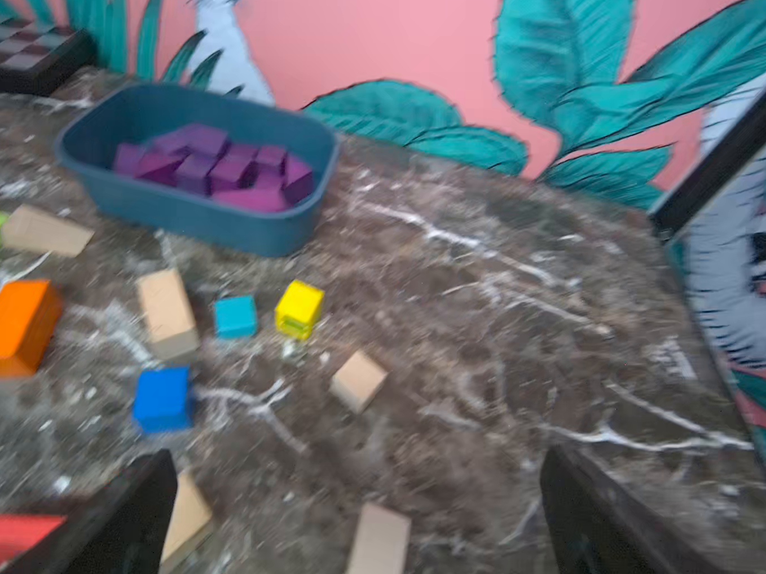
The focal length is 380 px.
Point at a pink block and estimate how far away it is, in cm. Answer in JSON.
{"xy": [253, 199], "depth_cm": 34.8}
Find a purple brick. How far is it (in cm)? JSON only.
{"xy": [230, 176], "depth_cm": 39.1}
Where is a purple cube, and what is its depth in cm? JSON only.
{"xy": [193, 173], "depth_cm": 38.5}
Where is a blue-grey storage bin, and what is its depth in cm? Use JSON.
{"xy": [148, 110], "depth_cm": 42.7}
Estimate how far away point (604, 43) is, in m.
0.436
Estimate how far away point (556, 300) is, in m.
0.389
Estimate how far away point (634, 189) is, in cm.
53.8
